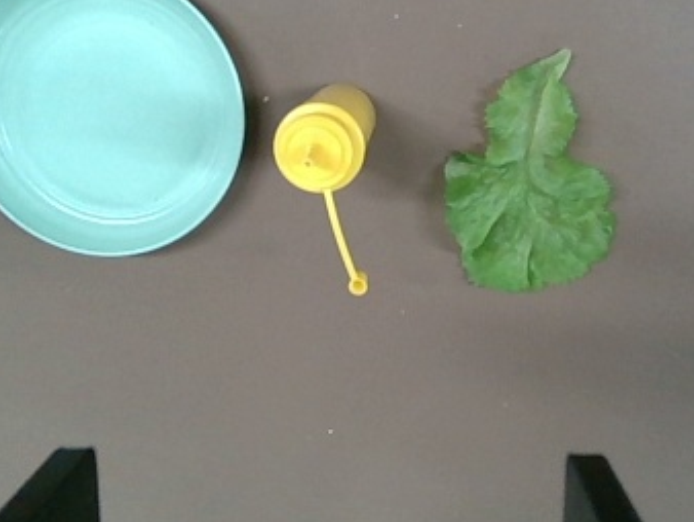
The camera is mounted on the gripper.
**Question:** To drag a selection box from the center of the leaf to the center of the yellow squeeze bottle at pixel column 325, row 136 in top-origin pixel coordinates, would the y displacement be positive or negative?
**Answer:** Negative.

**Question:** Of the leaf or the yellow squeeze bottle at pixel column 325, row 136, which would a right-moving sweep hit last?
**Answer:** The leaf.

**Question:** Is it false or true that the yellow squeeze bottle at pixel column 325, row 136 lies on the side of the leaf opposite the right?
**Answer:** True.

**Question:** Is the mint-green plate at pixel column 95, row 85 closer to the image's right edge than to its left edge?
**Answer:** No.

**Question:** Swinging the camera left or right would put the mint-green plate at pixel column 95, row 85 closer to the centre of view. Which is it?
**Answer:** Left.

